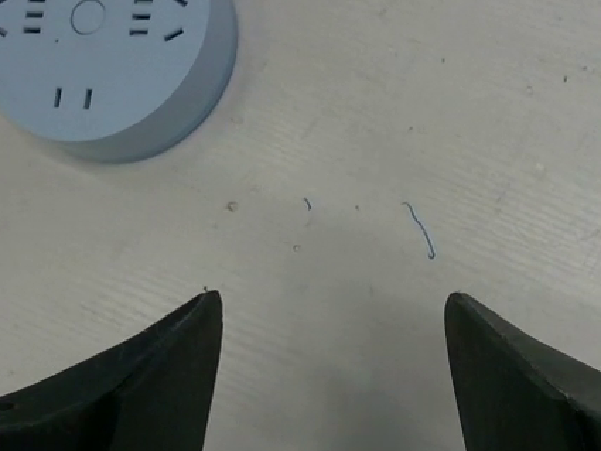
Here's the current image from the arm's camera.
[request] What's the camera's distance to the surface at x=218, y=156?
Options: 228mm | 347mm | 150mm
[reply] 228mm
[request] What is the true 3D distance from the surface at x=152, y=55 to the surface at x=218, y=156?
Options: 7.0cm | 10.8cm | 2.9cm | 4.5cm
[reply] 4.5cm
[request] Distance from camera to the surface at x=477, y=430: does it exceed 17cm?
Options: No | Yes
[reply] No
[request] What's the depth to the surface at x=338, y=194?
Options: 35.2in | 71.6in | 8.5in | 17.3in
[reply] 8.5in
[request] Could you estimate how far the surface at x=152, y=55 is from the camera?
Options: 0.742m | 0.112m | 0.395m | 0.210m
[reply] 0.210m
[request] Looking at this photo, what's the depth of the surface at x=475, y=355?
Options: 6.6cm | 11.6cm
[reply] 11.6cm
